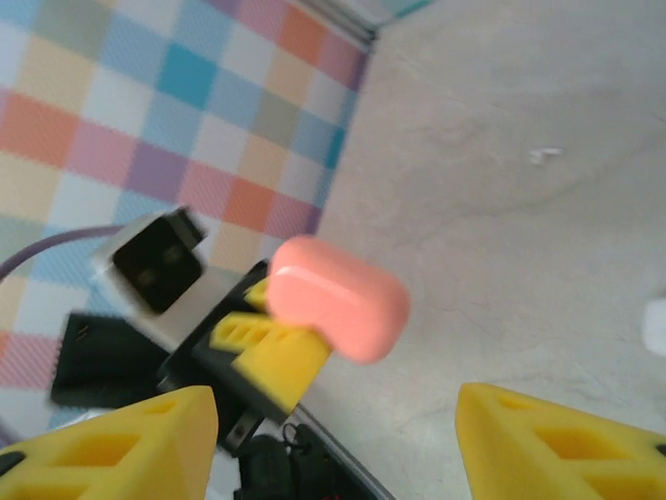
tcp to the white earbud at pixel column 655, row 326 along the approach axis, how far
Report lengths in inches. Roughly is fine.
Roughly 8 inches ahead of the tips.
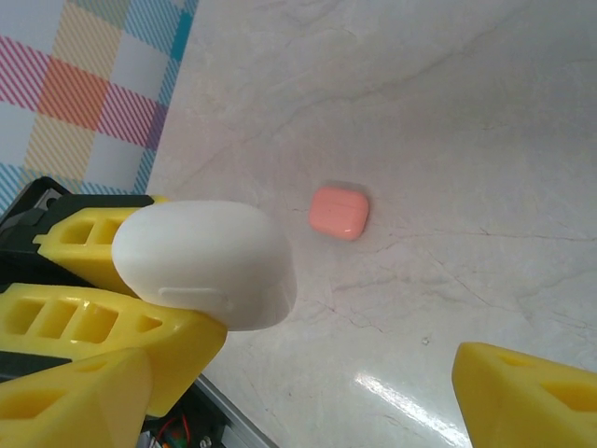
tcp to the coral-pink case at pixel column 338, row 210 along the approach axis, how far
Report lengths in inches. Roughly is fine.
Roughly 9 inches ahead of the tips.
